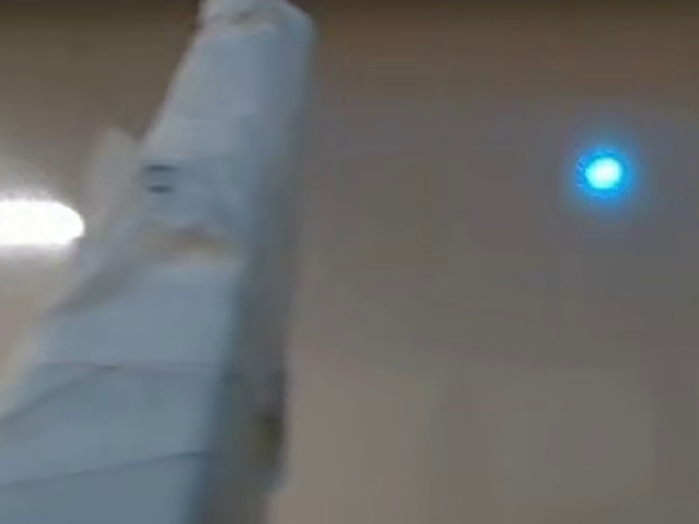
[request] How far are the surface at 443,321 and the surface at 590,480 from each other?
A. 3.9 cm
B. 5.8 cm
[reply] A
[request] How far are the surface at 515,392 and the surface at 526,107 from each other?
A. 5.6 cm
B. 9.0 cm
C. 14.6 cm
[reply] A
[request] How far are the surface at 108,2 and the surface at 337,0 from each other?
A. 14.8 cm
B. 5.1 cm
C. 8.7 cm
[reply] B
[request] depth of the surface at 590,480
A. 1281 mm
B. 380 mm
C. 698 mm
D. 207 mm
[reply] D
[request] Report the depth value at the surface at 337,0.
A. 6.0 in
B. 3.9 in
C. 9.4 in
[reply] C
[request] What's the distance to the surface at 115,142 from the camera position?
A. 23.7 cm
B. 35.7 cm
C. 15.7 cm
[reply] A
